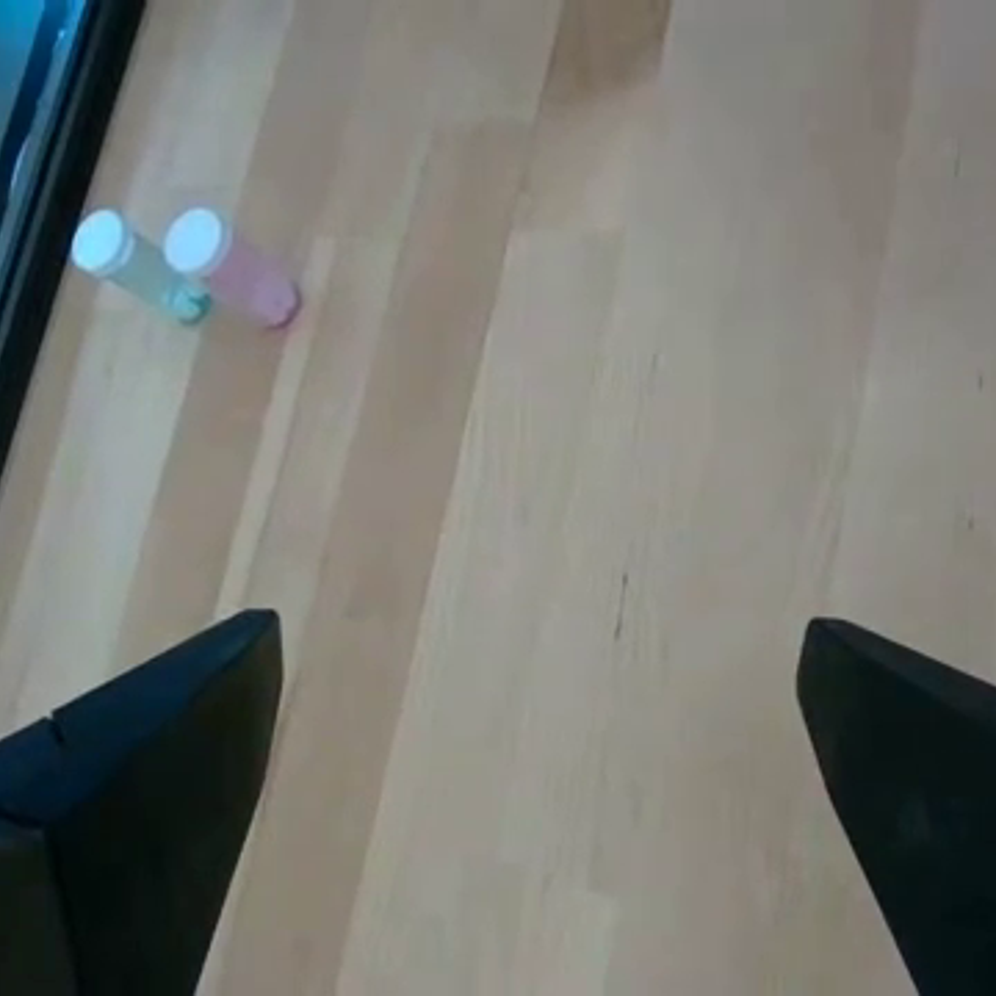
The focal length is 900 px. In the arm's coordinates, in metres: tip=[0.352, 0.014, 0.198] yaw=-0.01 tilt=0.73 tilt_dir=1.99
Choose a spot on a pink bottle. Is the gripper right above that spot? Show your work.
Pink bottle: at (247, 280)
Going straight down, the gripper lands at: (715, 743)
Error right in the image ≈ -0.166 m
Error up in the image ≈ 0.183 m
Image right, in the arm's axes = (cos(yaw), sin(yaw)) = (cos(-0.01), sin(-0.01)) = (1.000, -0.010)
Image up, in the arm's axes = (-sin(yaw), cos(yaw)) = (0.010, 1.000)
Move = error right * image right + error up * image up = -0.166 * (1.000, -0.010) + 0.183 * (0.010, 1.000) = (-0.164, 0.185) m
New position = tip + move = (0.352, 0.014) + (-0.164, 0.185) = (0.188, 0.199) m
Length of the move = sqrt((-0.164)^2 + 0.185^2) = 0.247 m
Lined up (within 0.02 m)? 0.247 >= 0.02, so no
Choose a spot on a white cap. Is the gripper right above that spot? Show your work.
White cap: at (197, 244)
Going straight down, the gripper lands at: (715, 743)
Error right in the image ≈ -0.172 m
Error up in the image ≈ 0.185 m
Image right, in the arm's axes = (cos(yaw), sin(yaw)) = (cos(-0.01), sin(-0.01)) = (1.000, -0.010)
Image up, in the arm's axes = (-sin(yaw), cos(yaw)) = (0.010, 1.000)
Move = error right * image right + error up * image up = -0.172 * (1.000, -0.010) + 0.185 * (0.010, 1.000) = (-0.170, 0.187) m
New position = tip + move = (0.352, 0.014) + (-0.170, 0.187) = (0.182, 0.201) m
Length of the move = sqrt((-0.170)^2 + 0.187^2) = 0.253 m
Lined up (within 0.02 m)? 0.253 >= 0.02, so no
